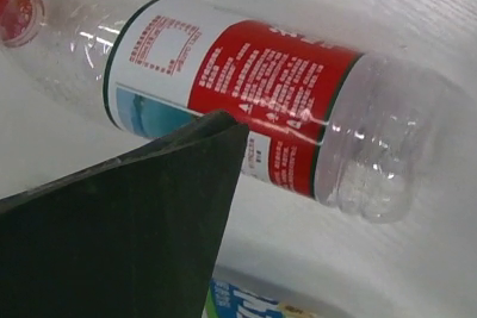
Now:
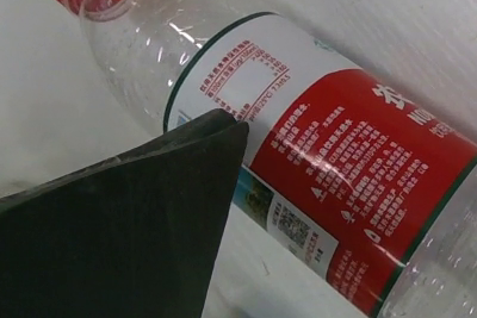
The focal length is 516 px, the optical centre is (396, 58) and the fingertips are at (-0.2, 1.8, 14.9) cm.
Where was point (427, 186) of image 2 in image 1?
[325, 78]
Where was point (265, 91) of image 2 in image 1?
[184, 47]
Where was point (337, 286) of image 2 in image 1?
[277, 178]
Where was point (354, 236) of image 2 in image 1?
[281, 129]
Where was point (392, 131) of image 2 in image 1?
[291, 50]
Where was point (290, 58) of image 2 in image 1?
[198, 20]
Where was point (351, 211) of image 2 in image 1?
[273, 112]
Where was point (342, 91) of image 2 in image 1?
[246, 33]
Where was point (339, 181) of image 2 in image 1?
[259, 94]
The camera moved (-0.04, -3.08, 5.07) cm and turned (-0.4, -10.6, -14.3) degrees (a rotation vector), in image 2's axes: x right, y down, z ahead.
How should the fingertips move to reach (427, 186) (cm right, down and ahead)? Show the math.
In image 1: (325, 78)
Lens distortion: small
Without the rotation = (325, 78) rotated by (0.4, 10.6, 14.3) degrees = (418, 68)
Disparity in y = 68 − 186 = -118 px
Pixels from centre = 68 − 58 = 10 px
Depth = (focal length × move down − pixels from centre × move ahead) / disparity = (516 × (-3.08) − 10 × 5.07) / (-118) = (-1589.28 − 50.7) / (-118) = -1639.98 / (-118) = 13.9 cm
Right of the camera = (x − centre x) × depth / focal length = (427 − 396) × 13.9 / 516 = 0.8 cm
Down from the camera = (y − centre y) × depth / focal length = (186 − 58) × 13.9 / 516 = 3.4 cm
From the fingertips = (right, down, depth) − fingertips = (0.8, 3.4, 13.9) − (-0.2, 1.8, 14.9) = (1.0, 1.6, -1.0) cm
Would closing now pinch that exact spot? yes
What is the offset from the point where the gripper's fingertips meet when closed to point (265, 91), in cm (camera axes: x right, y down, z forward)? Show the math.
In image 1: (184, 47)
Lens distortion: small
Without the rotation = (184, 47) rotated by (0.4, 10.6, 14.3) degrees = (297, 6)
Disparity in y = 6 − 91 = -85 px
Pixels from centre = 6 − 58 = -52 px
Depth = (focal length × move down − pixels from centre × move ahead) / disparity = (516 × (-3.08) − (-52) × 5.07) / (-85) = (-1589.28 − (-263.64)) / (-85) = -1325.64 / (-85) = 15.6 cm
Right of the camera = (x − centre x) × depth / focal length = (265 − 396) × 15.6 / 516 = -4.0 cm
Down from the camera = (y − centre y) × depth / focal length = (91 − 58) × 15.6 / 516 = 1.0 cm
From the fingertips = (right, down, depth) − fingertips = (-4.0, 1.0, 15.6) − (-0.2, 1.8, 14.9) = (-3.8, -0.8, 0.7) cm
Would closing now pinch that exact spot? maybe
